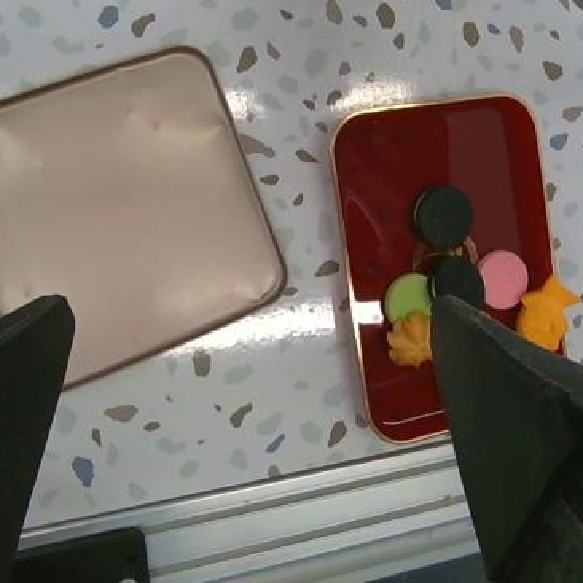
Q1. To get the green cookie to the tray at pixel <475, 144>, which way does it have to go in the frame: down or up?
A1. up

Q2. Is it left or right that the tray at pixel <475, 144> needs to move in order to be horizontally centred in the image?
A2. left

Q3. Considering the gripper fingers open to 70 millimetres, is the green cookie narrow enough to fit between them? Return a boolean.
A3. True

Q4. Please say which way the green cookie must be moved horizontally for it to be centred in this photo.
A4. left

